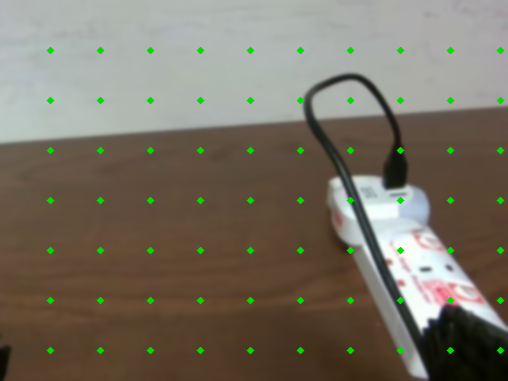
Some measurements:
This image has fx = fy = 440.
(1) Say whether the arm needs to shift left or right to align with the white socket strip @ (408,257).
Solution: right
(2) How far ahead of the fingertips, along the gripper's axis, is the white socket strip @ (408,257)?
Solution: around 199 millimetres
